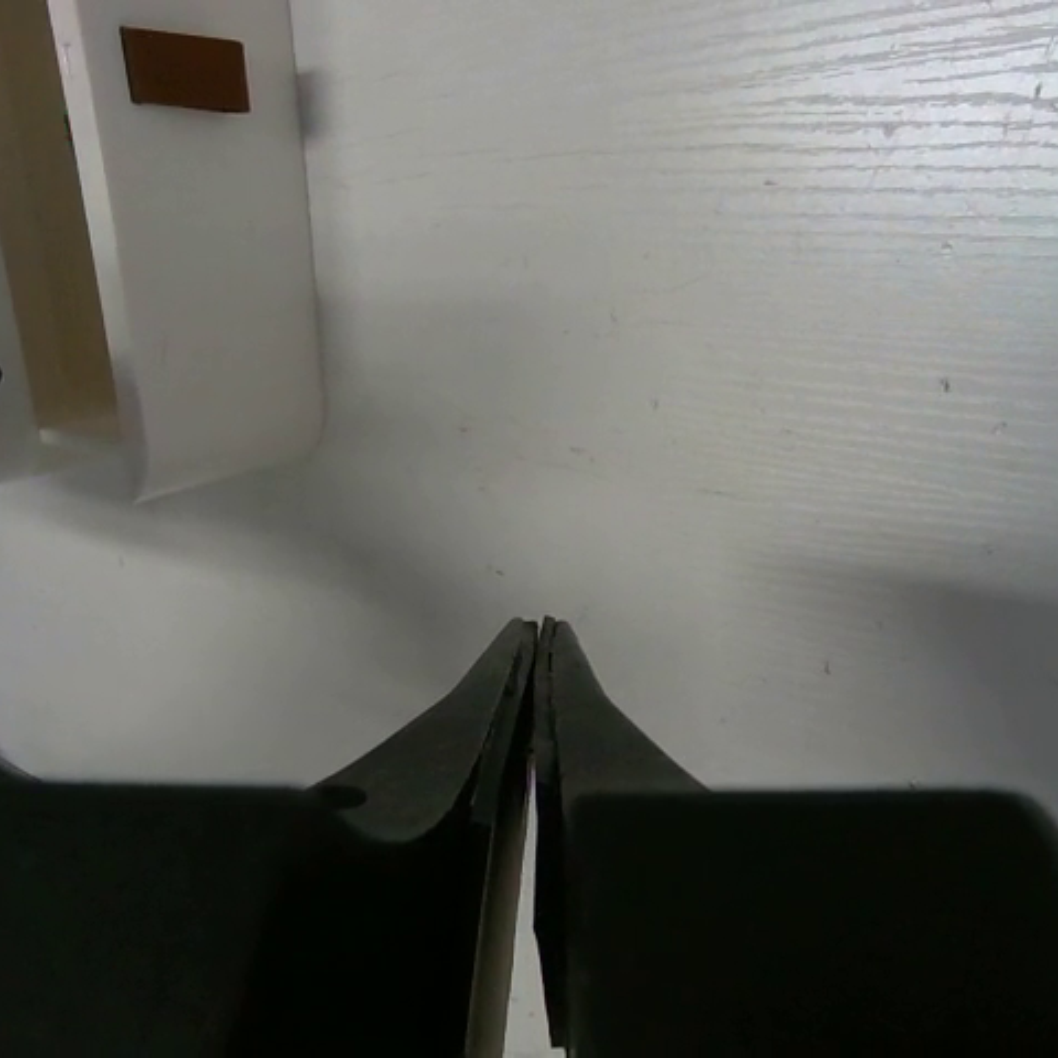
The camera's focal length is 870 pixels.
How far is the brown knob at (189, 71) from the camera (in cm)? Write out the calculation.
Real size ≈ 3.5 cm
Edge pixels: (127, 65), (245, 77)
Size in pixels = sqrt((245 - 127)^2 + (77 - 65)^2) = 119 px
Distance from the camera = focal length * real size / size in pixels = 870 * 3.5 / 119 = 25.6 cm
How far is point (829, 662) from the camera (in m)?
0.251
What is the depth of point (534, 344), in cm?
27.6
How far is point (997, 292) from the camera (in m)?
0.200
